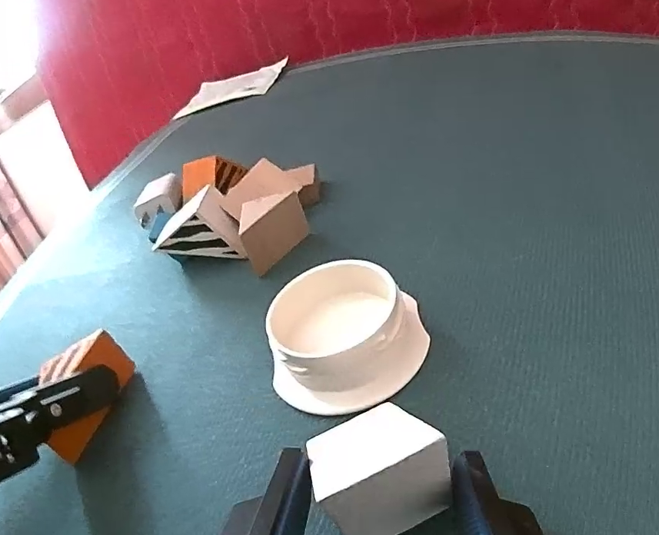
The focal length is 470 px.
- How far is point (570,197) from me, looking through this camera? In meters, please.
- 0.216m
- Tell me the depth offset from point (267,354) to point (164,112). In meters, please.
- 0.544m
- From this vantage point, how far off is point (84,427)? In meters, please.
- 0.189m
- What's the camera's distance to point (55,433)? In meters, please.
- 0.172m
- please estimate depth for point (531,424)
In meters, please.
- 0.134m
